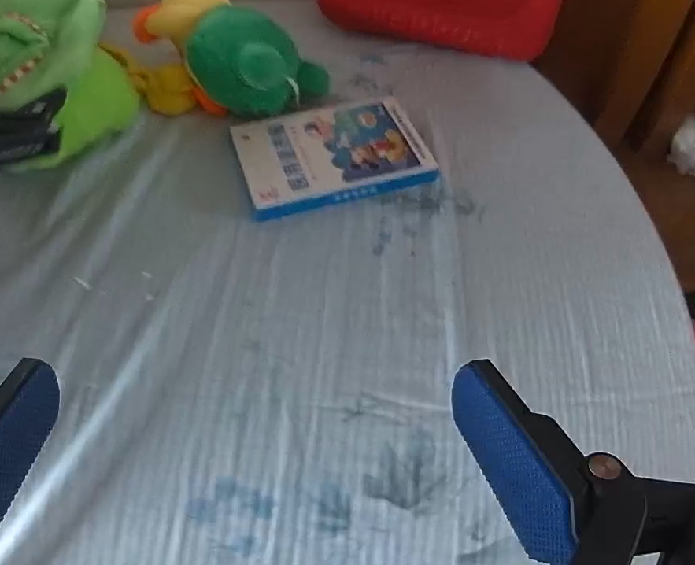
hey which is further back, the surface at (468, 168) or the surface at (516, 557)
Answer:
surface at (468, 168)
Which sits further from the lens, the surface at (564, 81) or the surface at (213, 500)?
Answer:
surface at (564, 81)
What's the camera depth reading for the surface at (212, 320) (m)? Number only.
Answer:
0.340
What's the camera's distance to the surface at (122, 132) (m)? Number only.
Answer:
0.415
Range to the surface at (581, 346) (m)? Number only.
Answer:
0.366
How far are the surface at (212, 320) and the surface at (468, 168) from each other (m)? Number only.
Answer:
0.271
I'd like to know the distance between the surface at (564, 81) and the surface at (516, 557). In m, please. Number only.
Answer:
0.639
